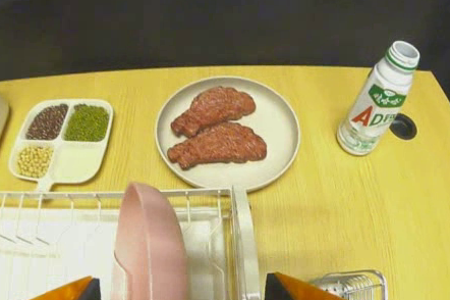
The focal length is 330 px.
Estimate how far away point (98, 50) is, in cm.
56.7
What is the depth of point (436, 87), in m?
0.511
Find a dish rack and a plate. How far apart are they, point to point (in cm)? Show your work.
Dish rack: at (19, 241), depth: about 39.0 cm
Plate: at (273, 121), depth: about 47.9 cm
Offset in the image plane: about 39.6 cm
Depth offset = 47.9 - 39.0 = 8.9 cm
Straight-line distance = sqrt(offset in the image plane^2 + depth offset^2) = sqrt(39.6^2 + 8.9^2) = 40.6 cm
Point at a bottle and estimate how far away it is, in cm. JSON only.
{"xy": [386, 88], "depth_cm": 31.8}
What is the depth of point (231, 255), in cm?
36.6
